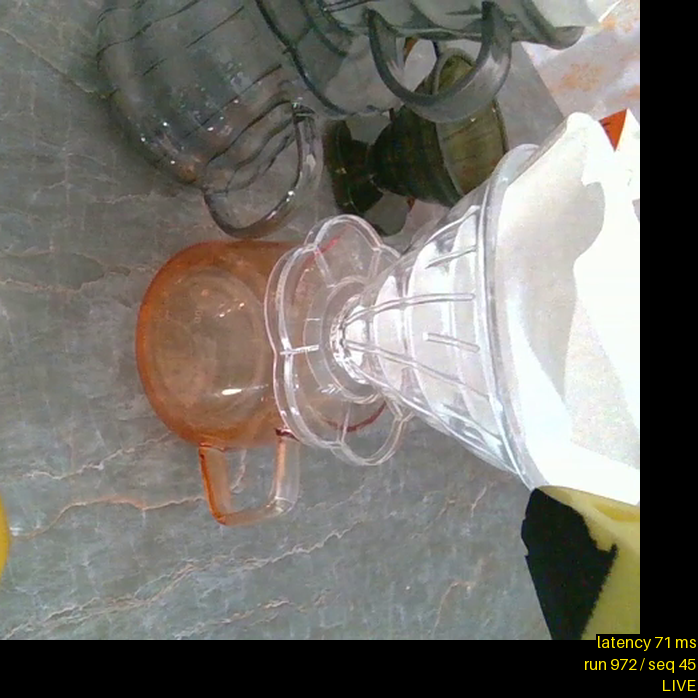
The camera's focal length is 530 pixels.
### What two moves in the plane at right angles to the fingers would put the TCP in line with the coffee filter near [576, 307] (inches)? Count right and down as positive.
(3, -1)

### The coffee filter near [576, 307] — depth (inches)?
5

